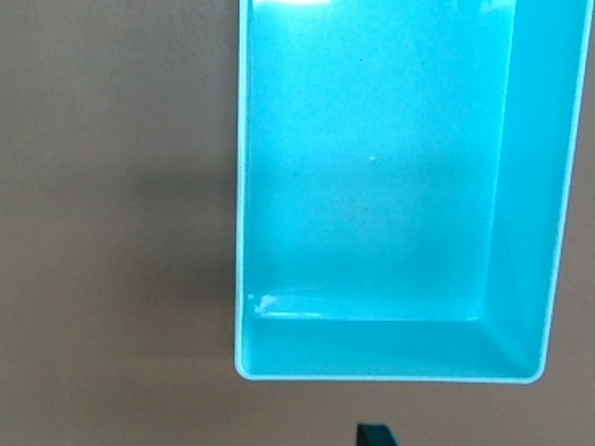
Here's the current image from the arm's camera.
What's the depth to the spot at pixel (61,337)? Use a full sentence. Answer: The distance between the lens and the spot at pixel (61,337) is 22.7 inches.
Find out if the spot at pixel (49,378) is farther than 30 inches from the camera
(Y/N) Answer: N
What's the depth of the spot at pixel (379,394) in this frame? Use a full sentence. Answer: In this image, the depth of the spot at pixel (379,394) is roughly 24.4 inches.
Give me the range from the camera to the spot at pixel (83,290). Use a full sentence. Answer: The z-distance from the camera to the spot at pixel (83,290) is 22.3 inches.
Could you estimate how far the spot at pixel (212,111) is from the camera? Use a full sentence. Answer: The depth of the spot at pixel (212,111) is 21.2 inches.
If you measured straight from the spot at pixel (61,337) to the spot at pixel (312,292) with a ruler, what would you get? Use a full sentence. Answer: Taking depth into account, the spot at pixel (61,337) and the spot at pixel (312,292) are 9.5 inches apart.
Estimate the camera's range to the spot at pixel (312,292). Use a full sentence. Answer: From the viewpoint of this photo, the spot at pixel (312,292) is 23.1 inches away.
